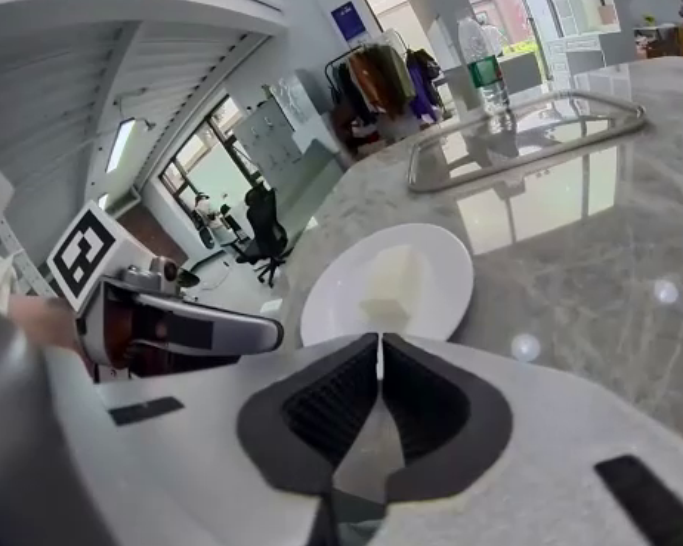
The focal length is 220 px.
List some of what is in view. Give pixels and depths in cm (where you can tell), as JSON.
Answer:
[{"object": "water bottle", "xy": [485, 59]}, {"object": "plate", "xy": [445, 259], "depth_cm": 16.3}]

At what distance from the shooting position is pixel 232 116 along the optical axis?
3.18 m

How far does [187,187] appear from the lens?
454.5 cm

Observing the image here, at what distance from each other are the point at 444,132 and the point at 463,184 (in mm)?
250

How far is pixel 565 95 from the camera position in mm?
204

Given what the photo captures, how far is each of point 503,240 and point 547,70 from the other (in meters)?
4.50

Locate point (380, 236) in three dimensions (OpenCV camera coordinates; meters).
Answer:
(0.041, -0.038, 0.229)

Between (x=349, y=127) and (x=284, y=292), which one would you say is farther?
(x=349, y=127)

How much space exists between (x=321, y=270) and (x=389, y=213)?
0.11 metres

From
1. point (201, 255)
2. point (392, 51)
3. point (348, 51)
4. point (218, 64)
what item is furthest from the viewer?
point (201, 255)

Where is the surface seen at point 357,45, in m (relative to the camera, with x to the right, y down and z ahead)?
(0.075, -2.756, 1.846)

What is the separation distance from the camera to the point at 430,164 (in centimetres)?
30.4

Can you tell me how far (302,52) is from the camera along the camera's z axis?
204.5cm

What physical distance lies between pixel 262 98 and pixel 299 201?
169.5cm

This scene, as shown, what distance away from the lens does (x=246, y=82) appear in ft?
8.15

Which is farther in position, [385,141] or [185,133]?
[185,133]

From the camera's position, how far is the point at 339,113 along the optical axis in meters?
2.27

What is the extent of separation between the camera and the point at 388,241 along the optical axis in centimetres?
21.7
